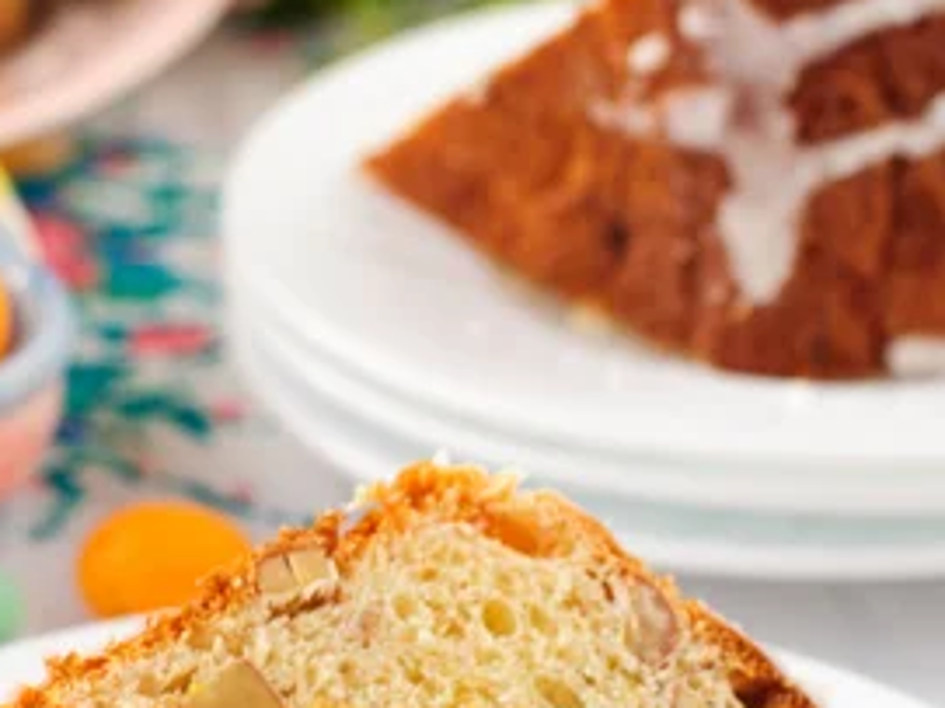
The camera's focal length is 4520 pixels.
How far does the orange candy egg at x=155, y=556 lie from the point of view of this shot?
The camera is 61.9cm from the orange candy egg at x=155, y=556.
